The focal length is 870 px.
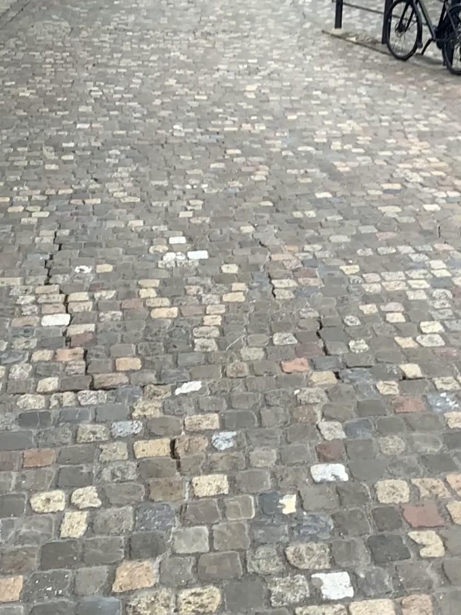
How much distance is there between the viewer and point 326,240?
4007 mm

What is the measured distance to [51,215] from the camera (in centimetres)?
427

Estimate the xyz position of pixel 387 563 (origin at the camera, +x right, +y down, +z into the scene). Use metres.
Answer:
(0.37, 0.60, 2.06)

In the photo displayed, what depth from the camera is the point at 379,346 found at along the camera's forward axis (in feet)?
10.00

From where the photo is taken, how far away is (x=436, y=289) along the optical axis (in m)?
3.50

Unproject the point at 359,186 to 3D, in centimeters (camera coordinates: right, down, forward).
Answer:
(69, -65, 462)

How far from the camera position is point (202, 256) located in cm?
385

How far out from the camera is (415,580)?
6.57ft

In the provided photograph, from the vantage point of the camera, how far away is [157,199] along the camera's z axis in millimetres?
4455

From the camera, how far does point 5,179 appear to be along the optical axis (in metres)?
4.70

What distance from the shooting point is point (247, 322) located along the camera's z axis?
324cm
